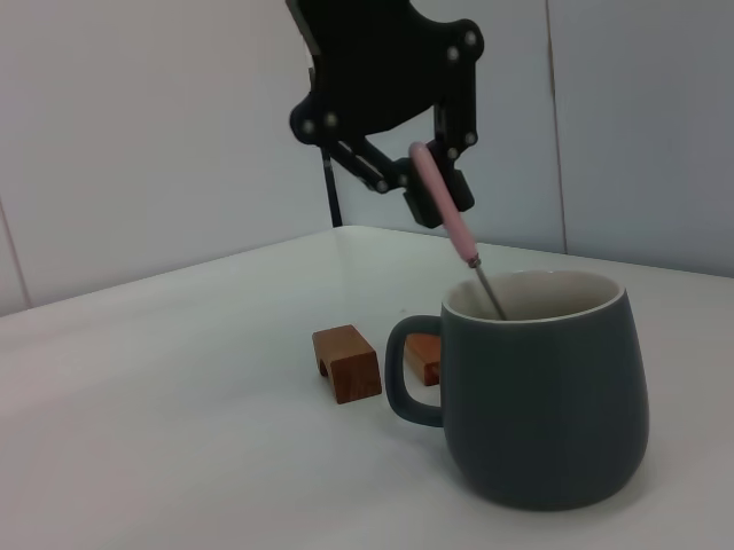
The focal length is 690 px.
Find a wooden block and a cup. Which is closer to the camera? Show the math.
Wooden block: at (345, 355), depth ≈ 42.9 cm
Cup: at (541, 415), depth ≈ 28.5 cm
Comparison: 28.5 < 42.9
Closer: cup
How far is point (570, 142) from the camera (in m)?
0.668
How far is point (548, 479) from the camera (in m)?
0.291
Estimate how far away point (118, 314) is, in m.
0.718
